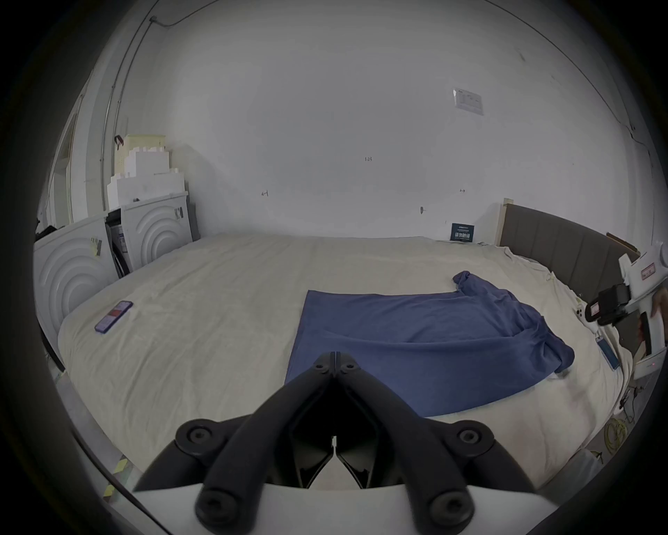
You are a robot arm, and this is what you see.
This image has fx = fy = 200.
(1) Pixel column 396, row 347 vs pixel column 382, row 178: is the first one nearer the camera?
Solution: Yep.
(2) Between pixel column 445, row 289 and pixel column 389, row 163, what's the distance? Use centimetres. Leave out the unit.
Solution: 81.2
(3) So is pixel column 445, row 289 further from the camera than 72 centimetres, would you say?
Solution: Nope.
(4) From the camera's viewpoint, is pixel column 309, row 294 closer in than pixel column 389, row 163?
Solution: Yep.
